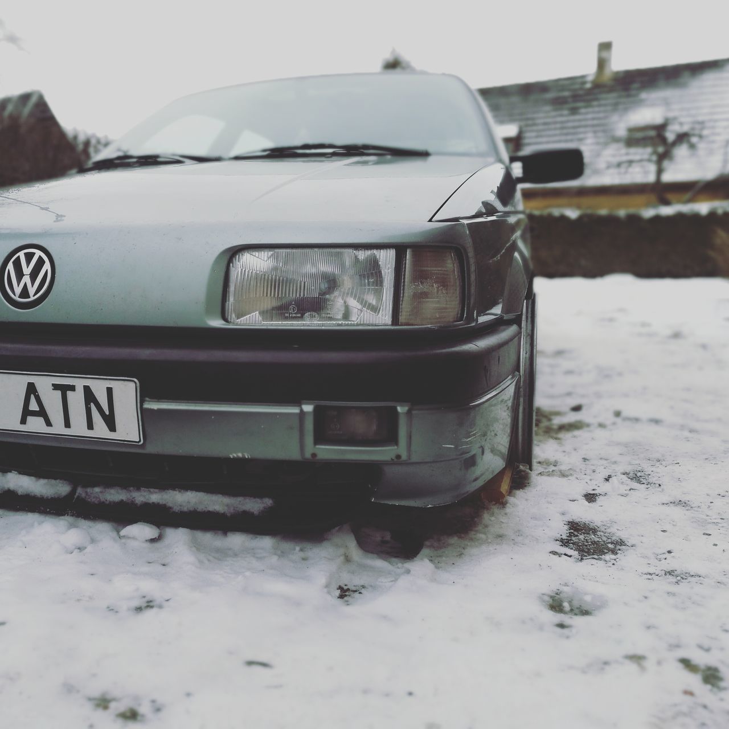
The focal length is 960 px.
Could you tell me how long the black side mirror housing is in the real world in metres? About 0.21 meters.
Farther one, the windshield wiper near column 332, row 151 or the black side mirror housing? The black side mirror housing.
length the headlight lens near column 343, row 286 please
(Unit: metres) About 0.46 meters.
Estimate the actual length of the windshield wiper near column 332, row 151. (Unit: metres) About 0.51 meters.
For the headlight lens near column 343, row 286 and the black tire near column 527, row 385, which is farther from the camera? The black tire.
